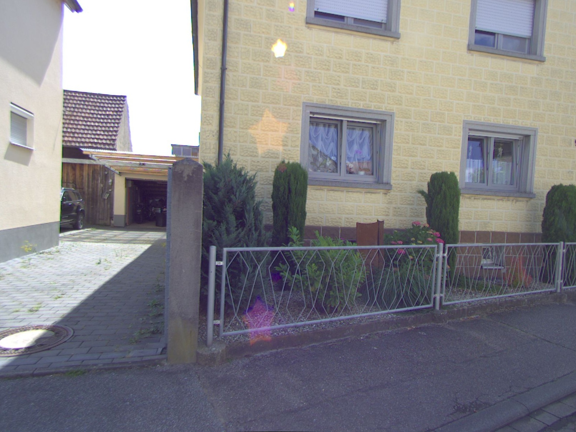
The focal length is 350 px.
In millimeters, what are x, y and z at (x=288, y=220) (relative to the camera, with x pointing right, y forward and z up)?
(0, 5646, -75)

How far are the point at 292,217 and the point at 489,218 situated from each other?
16.1 ft

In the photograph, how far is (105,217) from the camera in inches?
746

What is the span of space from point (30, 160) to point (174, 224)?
7.61 meters

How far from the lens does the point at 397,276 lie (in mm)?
5206

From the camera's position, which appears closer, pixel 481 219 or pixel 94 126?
pixel 481 219

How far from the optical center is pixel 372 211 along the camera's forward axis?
7136 mm

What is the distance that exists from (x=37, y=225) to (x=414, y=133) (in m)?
9.32

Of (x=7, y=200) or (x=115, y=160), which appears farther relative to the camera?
(x=115, y=160)

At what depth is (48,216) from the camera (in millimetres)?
9562

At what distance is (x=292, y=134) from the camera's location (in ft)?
21.8

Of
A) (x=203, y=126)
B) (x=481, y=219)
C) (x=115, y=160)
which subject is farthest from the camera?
(x=115, y=160)

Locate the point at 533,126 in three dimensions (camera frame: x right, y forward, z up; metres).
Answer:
(5.44, 8.04, 1.91)

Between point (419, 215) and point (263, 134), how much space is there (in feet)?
11.8

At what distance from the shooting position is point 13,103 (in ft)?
24.7

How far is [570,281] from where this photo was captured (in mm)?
7238

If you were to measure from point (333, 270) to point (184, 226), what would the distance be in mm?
2152

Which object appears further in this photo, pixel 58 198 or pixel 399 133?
pixel 58 198

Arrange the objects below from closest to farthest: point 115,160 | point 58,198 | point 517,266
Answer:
point 517,266 < point 58,198 < point 115,160

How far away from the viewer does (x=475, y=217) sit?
7.77m

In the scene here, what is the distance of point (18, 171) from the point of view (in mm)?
7794

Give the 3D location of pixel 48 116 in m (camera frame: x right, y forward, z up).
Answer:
(-6.39, 9.28, 2.54)

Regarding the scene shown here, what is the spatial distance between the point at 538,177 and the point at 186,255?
837 centimetres
